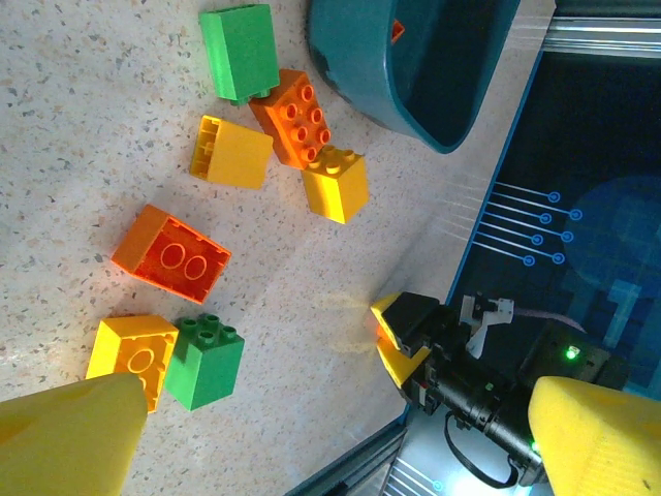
### Need depth of the spot at pixel x=212, y=96 from the camera. A rough figure will do.
8in.

### Please report the distance between the lens and the spot at pixel x=614, y=301. A rough figure will do.
23in.

### Report the depth value at the spot at pixel x=557, y=435. A rough figure will do.
3in.

### Can you tell how far the spot at pixel x=379, y=210 is from the camera? A rough figure will do.
15in.

### How much distance separates the camera from the spot at pixel x=362, y=251? A rough figure will do.
15in.

### If you stretched a string from the spot at pixel x=71, y=468 straight to the spot at pixel x=362, y=251, how long would it be? A rough figure will do.
13in.

### how far away is the spot at pixel x=614, y=301 from the spot at pixel x=212, y=96
A rough figure will do.
25in.

### Next, the distance between the spot at pixel x=379, y=210 and the spot at pixel x=336, y=32. A rough figure will do.
8in.

